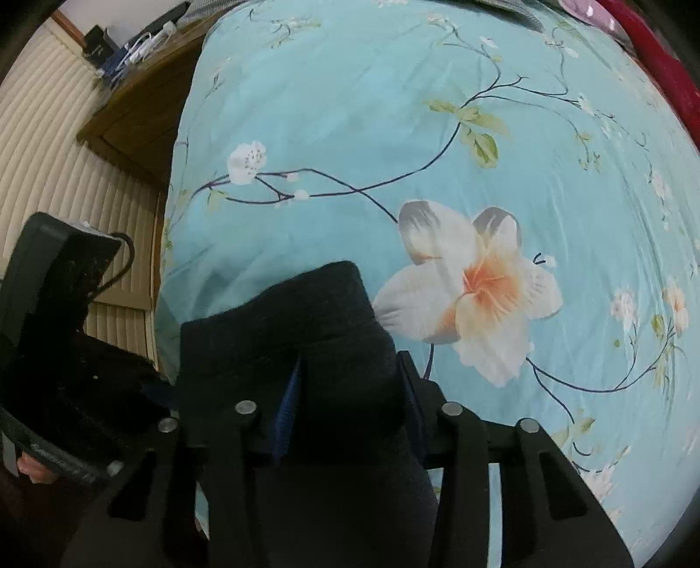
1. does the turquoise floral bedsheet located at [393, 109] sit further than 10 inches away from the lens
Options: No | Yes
No
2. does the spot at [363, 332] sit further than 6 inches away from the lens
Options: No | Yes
No
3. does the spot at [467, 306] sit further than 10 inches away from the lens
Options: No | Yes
No
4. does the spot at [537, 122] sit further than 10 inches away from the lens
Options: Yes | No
No
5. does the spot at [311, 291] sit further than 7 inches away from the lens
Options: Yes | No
No
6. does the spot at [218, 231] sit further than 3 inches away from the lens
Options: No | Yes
Yes
